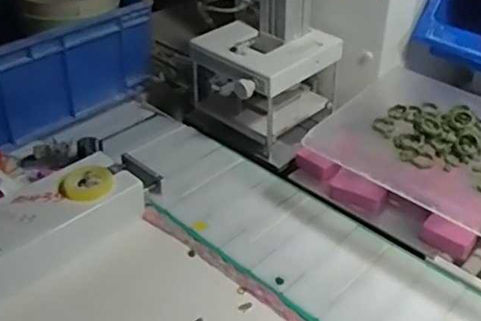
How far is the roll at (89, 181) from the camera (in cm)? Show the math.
Edge pixels: (58, 186), (113, 183)
Actual size ≈ 5.1 cm
Size in pixels = √((113 − 58)² + (186 − 183)²) = 55 px
Focal length ≈ 590 px
Depth = focal length × actual size ÷ size in pixels = 590 × 5.1 ÷ 55 = 54.7 cm
